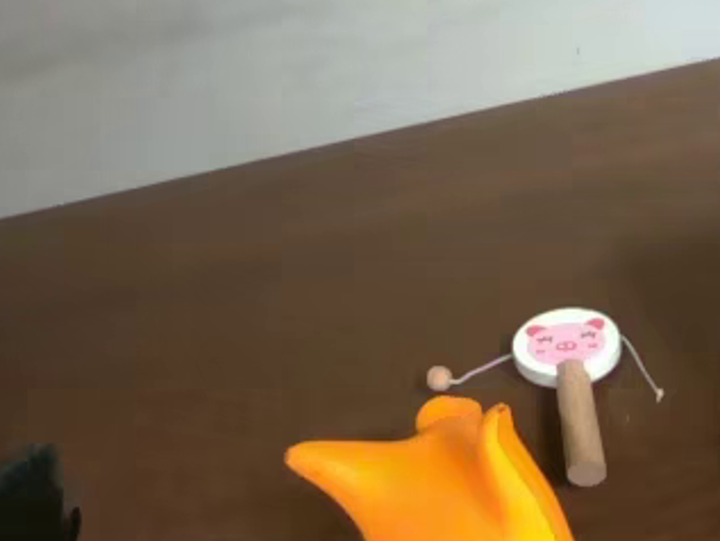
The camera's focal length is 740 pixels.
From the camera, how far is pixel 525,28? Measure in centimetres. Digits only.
57.5
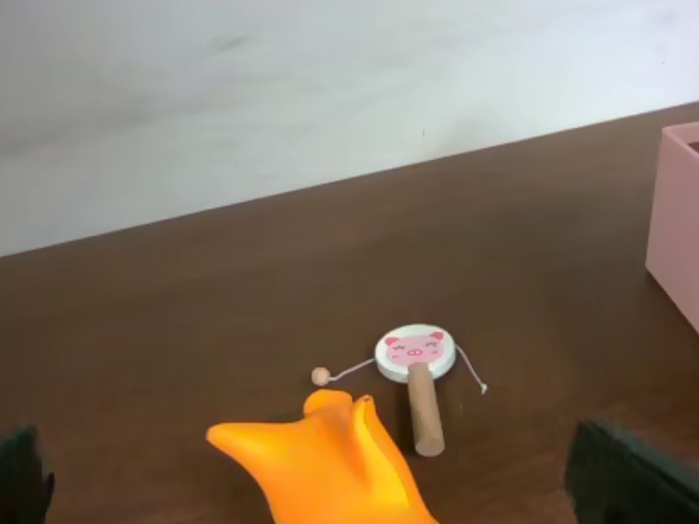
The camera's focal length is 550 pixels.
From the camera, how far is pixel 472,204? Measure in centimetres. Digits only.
52.0
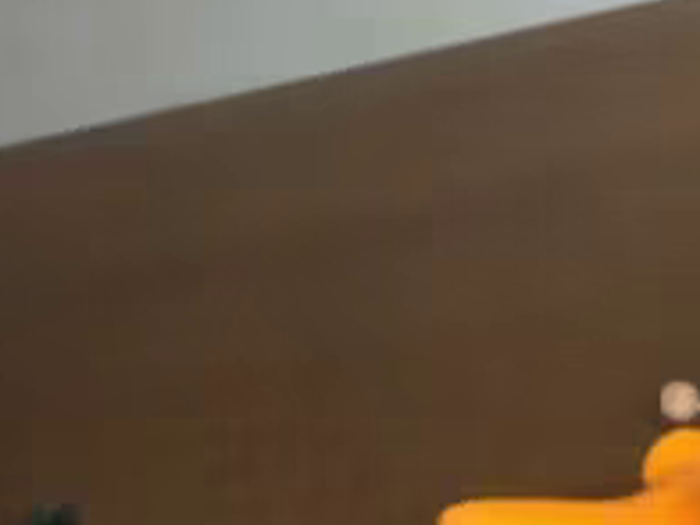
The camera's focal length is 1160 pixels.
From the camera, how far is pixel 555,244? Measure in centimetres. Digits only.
44.7
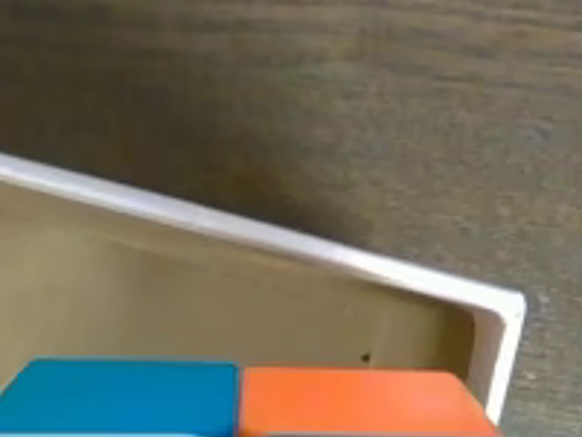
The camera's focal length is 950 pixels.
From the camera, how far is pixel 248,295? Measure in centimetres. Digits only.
22.0
